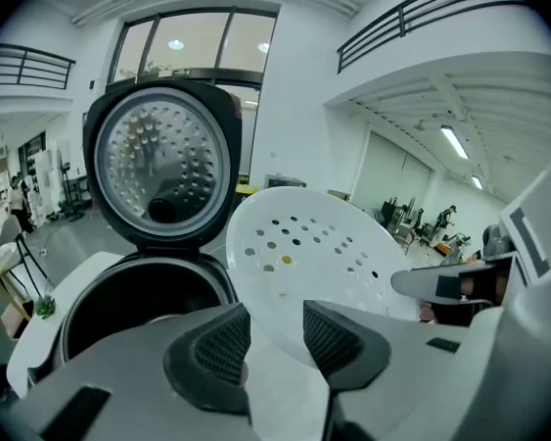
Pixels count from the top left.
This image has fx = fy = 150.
Please report the distance between the lens and the spot at pixel [401, 239]. [m] Leave out the unit.
2.9
Is the steamer tray at [299, 254] farther from the camera than the spot at pixel [287, 136], or is it the other way around?
spot at pixel [287, 136]
Camera-to-spot at pixel [296, 122] range in m? Leave out the unit.
2.4
Camera distance of the spot at pixel [328, 120] in m? Leave out the unit.
2.5
Of the two, the spot at pixel [200, 252] and the spot at pixel [319, 121], which is closest to the camera?
spot at pixel [200, 252]
Between the spot at pixel [319, 121] and the steamer tray at [299, 254], how far is it in m? Leave out the unit.
3.1
